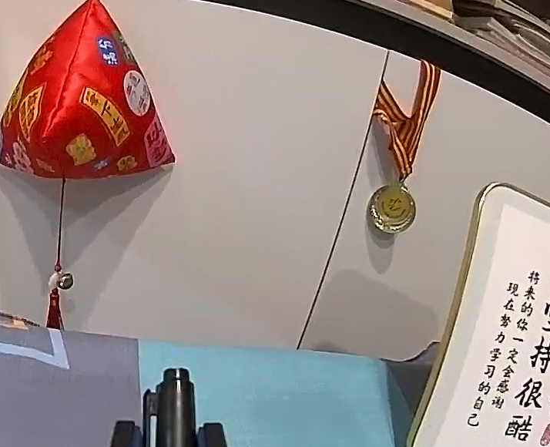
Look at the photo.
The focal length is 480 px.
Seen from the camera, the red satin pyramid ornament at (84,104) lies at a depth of 37.1cm.
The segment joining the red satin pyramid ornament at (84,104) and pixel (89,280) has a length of 29.4cm.
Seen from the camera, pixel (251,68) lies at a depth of 52.8cm.
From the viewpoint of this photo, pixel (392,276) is 68.0cm away.
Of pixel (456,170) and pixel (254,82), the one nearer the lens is pixel (254,82).
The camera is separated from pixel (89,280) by 58.7cm.
